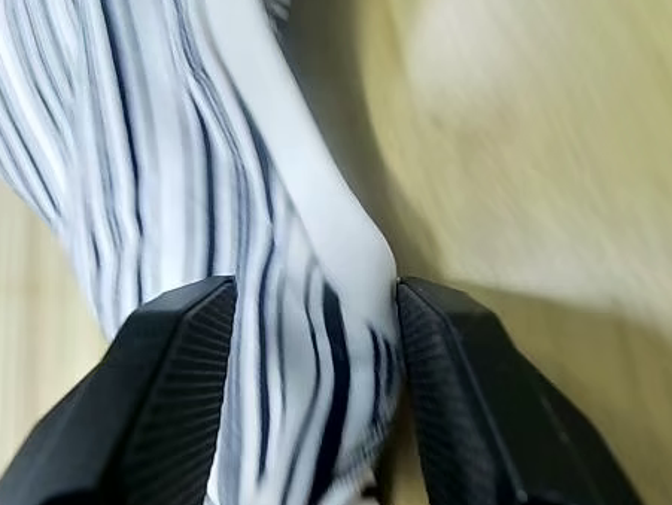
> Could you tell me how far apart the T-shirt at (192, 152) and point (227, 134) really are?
Approximately 0.014 meters.
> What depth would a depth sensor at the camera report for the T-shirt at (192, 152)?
Roughly 0.136 meters.
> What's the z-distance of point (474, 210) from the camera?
Somewhere near 0.098 meters.
